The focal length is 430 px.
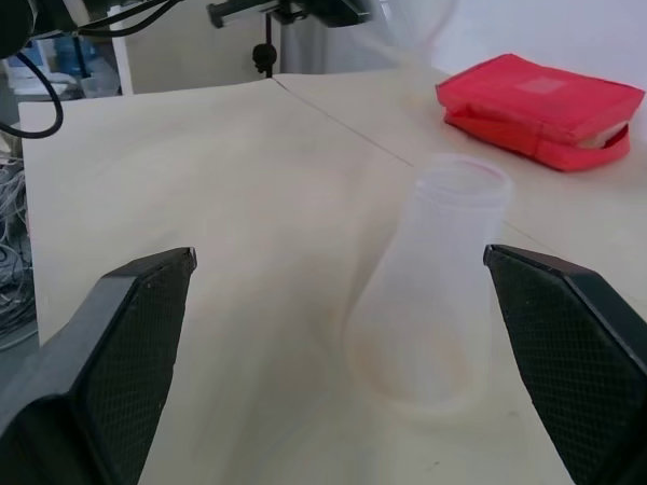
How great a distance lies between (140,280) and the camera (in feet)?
0.242

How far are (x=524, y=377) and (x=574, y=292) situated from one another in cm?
2.4

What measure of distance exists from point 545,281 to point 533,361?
0.016m

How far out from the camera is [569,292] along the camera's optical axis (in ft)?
0.233

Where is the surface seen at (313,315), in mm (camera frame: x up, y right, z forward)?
(-51, -8, 300)

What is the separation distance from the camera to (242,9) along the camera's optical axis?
0.283 metres

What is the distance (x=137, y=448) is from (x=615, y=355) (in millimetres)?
75

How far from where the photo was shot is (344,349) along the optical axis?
27.7 cm

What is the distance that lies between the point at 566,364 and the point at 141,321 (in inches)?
2.84

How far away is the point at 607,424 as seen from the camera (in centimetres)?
6.3

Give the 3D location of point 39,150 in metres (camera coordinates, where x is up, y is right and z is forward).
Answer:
(0.106, -0.328, 0.479)

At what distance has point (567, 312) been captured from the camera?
0.233 ft

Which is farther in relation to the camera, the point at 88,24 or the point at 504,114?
the point at 504,114

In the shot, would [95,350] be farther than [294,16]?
No

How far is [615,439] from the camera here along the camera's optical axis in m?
0.062

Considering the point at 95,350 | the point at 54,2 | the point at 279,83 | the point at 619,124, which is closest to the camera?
the point at 95,350

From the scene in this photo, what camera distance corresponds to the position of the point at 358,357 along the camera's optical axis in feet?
0.895

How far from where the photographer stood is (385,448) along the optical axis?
22.4 centimetres

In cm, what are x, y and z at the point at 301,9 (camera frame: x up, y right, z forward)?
(15.7, -1.5, 28.0)

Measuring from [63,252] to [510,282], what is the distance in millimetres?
358

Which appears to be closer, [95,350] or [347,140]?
[95,350]

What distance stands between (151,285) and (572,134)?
0.577 metres

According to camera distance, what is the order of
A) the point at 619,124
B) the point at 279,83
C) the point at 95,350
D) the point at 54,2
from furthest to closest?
the point at 279,83 → the point at 619,124 → the point at 54,2 → the point at 95,350
